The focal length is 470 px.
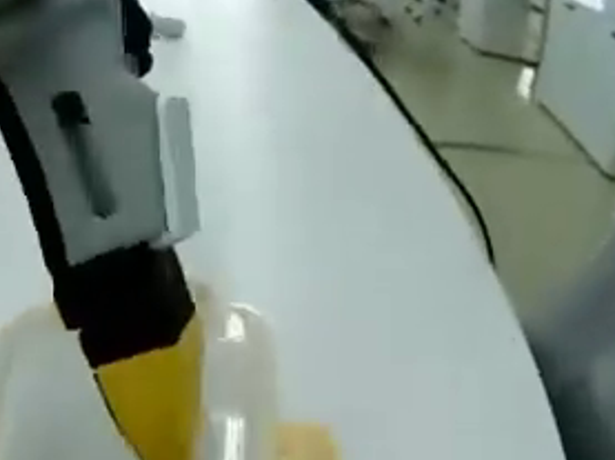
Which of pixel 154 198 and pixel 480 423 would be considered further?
pixel 480 423

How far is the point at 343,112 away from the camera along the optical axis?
1.526 ft

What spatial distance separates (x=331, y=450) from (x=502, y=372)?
0.374ft

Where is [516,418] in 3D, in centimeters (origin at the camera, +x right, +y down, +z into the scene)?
(11.9, 9.1, 22.5)

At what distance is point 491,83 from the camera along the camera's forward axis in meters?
2.88

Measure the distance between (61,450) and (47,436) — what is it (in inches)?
0.43

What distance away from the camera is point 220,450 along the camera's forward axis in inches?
7.70

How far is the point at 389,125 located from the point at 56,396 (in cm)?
37.5

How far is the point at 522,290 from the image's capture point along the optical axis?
59.37 inches

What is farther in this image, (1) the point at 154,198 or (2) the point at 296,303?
(2) the point at 296,303

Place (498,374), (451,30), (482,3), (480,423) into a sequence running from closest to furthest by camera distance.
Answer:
(480,423) → (498,374) → (482,3) → (451,30)

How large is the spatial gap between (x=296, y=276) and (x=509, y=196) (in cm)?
185.3

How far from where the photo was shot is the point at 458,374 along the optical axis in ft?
0.80

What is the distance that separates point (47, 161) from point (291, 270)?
21.9 centimetres

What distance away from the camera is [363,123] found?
1.482ft

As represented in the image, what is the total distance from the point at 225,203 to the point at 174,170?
256 millimetres

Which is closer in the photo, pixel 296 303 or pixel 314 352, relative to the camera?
pixel 314 352

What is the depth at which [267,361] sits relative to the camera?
0.775 feet

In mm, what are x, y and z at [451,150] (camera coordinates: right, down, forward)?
(682, -389, 2118)

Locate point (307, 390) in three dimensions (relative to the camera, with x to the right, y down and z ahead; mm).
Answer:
(2, 79, 227)

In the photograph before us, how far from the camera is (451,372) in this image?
9.60 inches

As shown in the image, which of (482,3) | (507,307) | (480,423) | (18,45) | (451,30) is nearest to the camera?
(18,45)

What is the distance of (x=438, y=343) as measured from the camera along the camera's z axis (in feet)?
0.84
